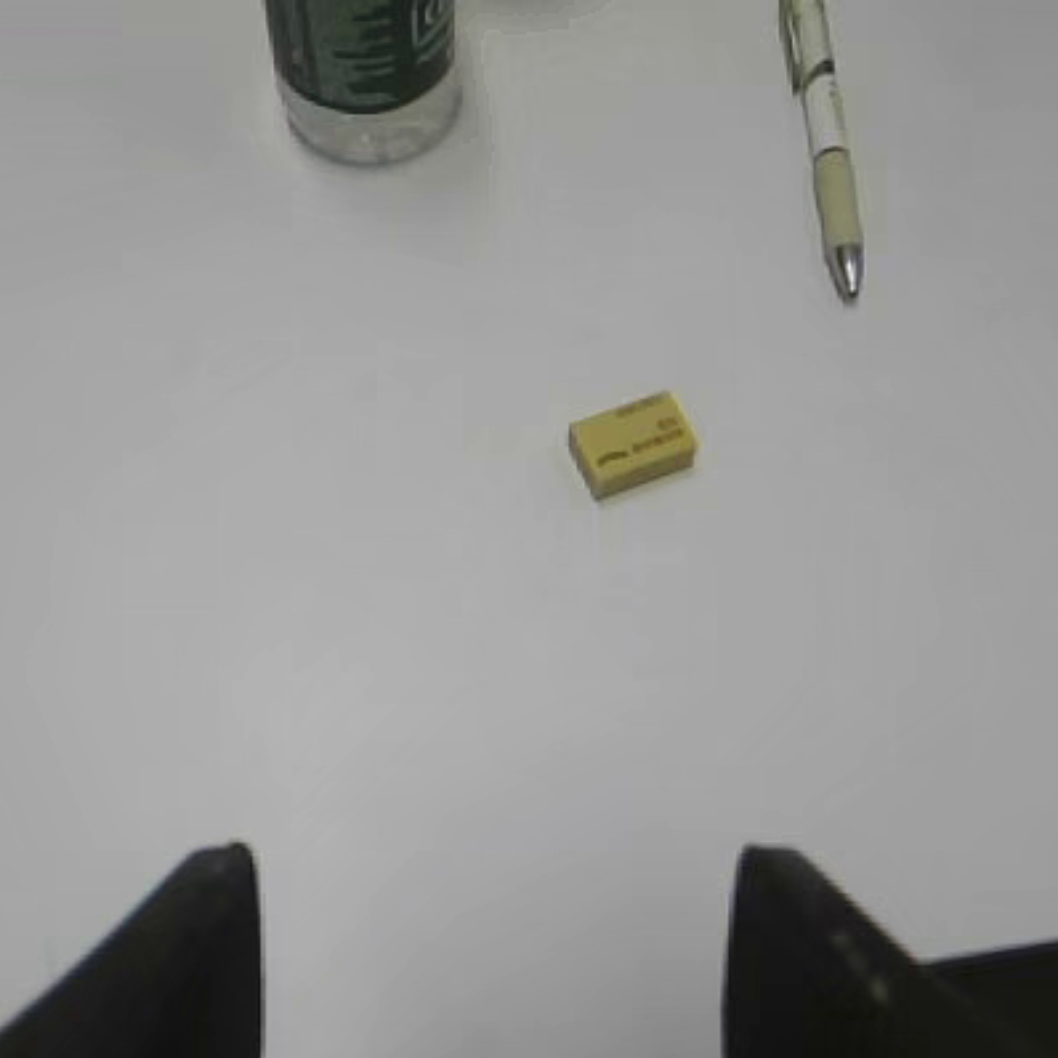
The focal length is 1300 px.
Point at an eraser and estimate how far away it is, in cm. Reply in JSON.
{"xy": [636, 447], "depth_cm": 37.0}
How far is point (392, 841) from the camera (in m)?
0.332
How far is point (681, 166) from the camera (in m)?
0.431
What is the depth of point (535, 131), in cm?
43.7
